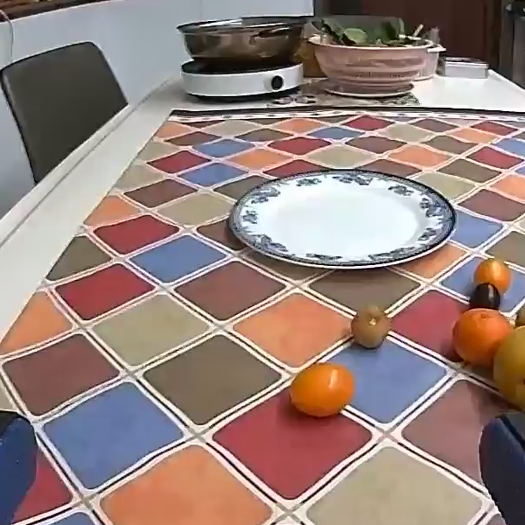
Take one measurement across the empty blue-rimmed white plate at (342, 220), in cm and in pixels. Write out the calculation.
Real size ≈ 22.2 cm
Opposite edges: (227, 220), (457, 220)
Size in pixels = 457 - 227 = 230 px
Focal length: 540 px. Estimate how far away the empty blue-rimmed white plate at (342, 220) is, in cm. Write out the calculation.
Depth = focal length * real size / size in pixels = 540 * 22.2 / 230 = 52.1 cm
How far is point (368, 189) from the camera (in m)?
0.582
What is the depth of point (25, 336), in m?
0.392
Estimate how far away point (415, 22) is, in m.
2.383
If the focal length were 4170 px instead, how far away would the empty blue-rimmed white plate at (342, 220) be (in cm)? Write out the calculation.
Depth = focal length * real size / size in pixels = 4170 * 22.2 / 230 = 402.5 cm
